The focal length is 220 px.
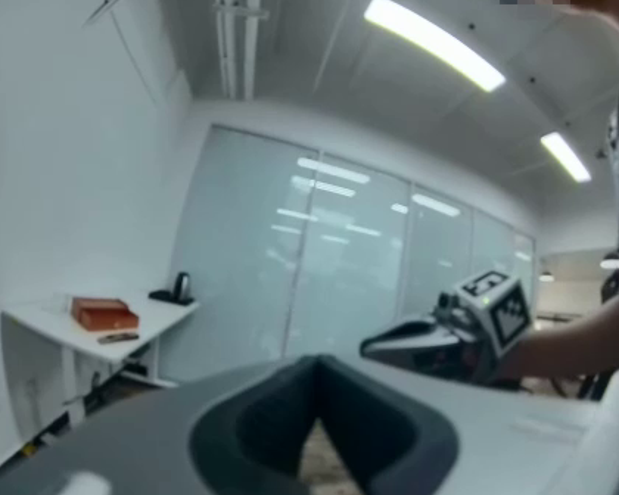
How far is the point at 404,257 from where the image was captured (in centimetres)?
222.3

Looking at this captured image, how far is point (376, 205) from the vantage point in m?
2.199

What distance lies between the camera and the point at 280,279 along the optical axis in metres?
1.914

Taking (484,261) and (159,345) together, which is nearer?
(159,345)

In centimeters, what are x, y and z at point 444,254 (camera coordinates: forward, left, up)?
(236.5, -157.5, -7.6)

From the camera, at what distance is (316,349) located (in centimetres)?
192.3

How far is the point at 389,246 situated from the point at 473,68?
1763 mm

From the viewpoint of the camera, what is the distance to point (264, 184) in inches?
76.91

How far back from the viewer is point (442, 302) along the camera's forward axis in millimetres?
246

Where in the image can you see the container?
(103, 313)

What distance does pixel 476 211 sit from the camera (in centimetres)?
258.4

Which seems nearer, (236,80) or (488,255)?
(236,80)

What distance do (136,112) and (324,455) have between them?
2.535m

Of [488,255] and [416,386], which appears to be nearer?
[416,386]

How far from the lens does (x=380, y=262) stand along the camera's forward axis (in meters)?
2.155

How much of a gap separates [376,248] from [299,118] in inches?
60.36

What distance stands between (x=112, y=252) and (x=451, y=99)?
392.9 centimetres

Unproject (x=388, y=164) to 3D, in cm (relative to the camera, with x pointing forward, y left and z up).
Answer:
(227.6, -86.0, 91.5)
